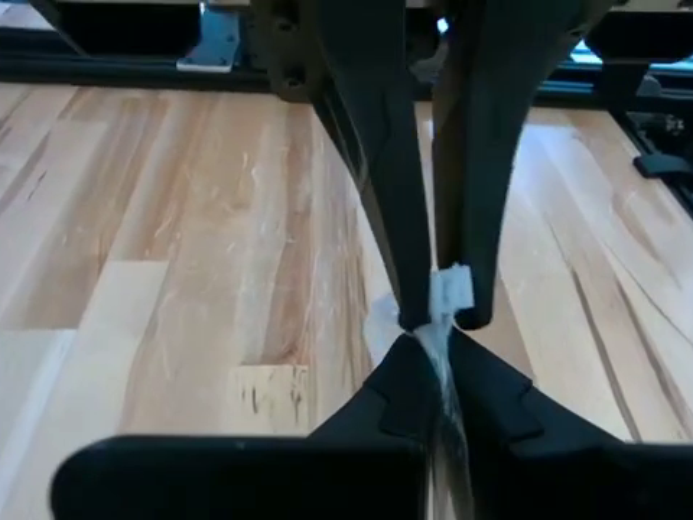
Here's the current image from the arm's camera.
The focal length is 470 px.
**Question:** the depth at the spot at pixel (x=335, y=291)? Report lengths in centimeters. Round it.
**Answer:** Maybe 30 centimeters.

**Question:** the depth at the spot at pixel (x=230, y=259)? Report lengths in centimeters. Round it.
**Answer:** Maybe 32 centimeters.

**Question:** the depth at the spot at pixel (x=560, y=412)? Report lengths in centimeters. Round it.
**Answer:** Maybe 6 centimeters.

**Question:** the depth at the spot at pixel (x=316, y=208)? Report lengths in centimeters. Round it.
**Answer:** Maybe 35 centimeters.

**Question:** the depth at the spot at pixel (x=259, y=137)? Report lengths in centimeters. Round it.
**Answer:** Maybe 41 centimeters.

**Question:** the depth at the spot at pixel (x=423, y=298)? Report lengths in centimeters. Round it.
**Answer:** Maybe 11 centimeters.

